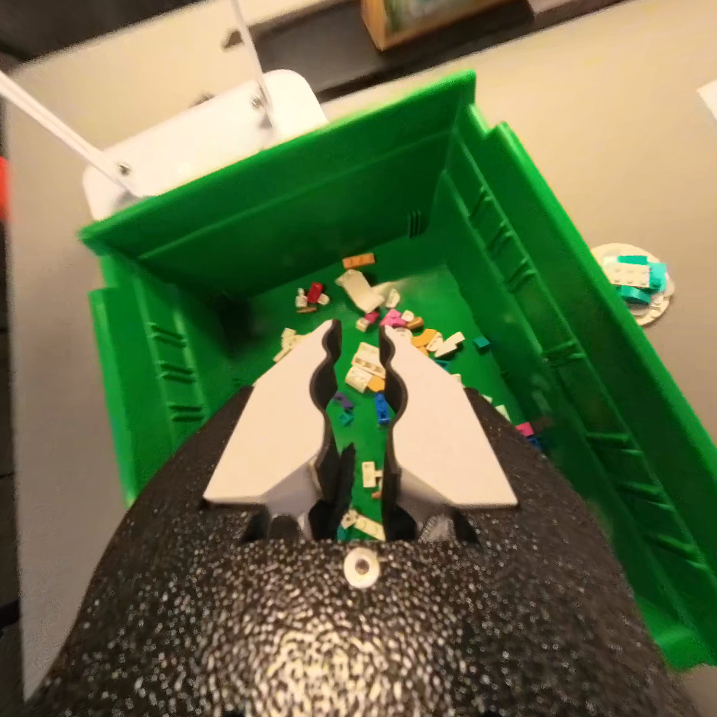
> Tell me how far into the scene the green bin @ (271,217) sits, measured from the camera. In metres, please. Reply in plain English.
Estimated at 0.182m.
> Who's closer to the camera, point (97,131) or point (128,253)? Reply in plain English.
Point (128,253), it seems.
> Who's closer to the camera, point (67,79) or point (608,47)? Reply in plain English.
Point (608,47) sits closer.
> How far is point (677,642) from where the picture was taken (metres)? Reply in plain English.
0.137m from the camera.
> From the camera, how far is point (469,176) (metres)? Reply in plain English.
Its depth is about 0.172m.
> Please give distance of the green bin @ (271,217) from point (695,637). In metres, please. Reply in plain English.
approx 0.297m
> Point (695,637) is how far from the camera (metres)? Reply in plain English.
Roughly 0.136m from the viewpoint.
